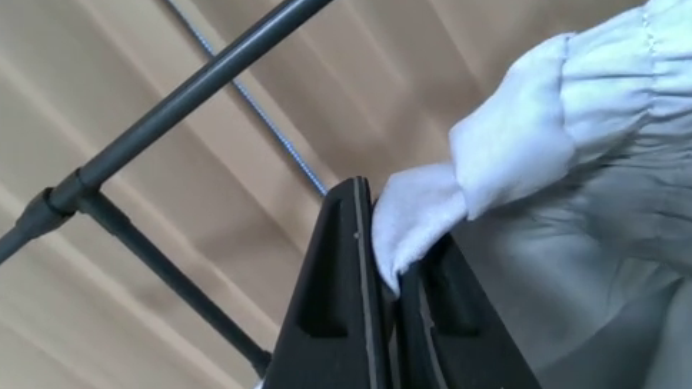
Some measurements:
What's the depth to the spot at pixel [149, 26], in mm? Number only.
523

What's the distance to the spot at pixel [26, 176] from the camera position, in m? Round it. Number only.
0.62

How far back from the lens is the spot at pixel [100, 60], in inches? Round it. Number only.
22

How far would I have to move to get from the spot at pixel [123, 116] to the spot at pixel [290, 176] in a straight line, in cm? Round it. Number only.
23

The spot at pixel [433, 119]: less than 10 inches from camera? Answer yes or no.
No

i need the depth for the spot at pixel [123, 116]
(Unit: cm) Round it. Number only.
60

